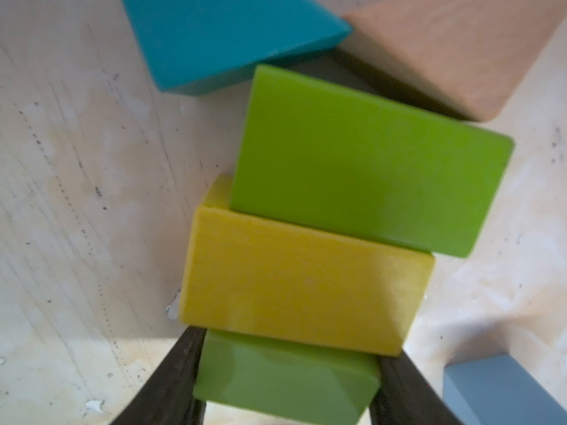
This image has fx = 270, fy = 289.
### A horizontal line sweeps up the photo from the bottom edge. Which of the green bar at (365, 165) or the tan wedge does it touch first?
The green bar.

### If you slide a sheet of paper down over the printed photo from its top edge, which of the green block at (284, 378) or the green bar at (365, 165) gets hidden first?
The green bar.

### Cutting the photo along a vertical line between the tan wedge and the green bar at (365, 165), which half, right or left, would the green bar at (365, 165) end up in?
Left.

### Which gripper side, right or left, should face the tan wedge for a sideways push, as the camera sees it?
Right.

### Compared with the tan wedge, does the yellow bar at (304, 281) have more room between it and the photo's top edge?
Yes.

### If the image is read out row by row starting from the top, is the yellow bar at (304, 281) reached after the green block at (284, 378)?
No.

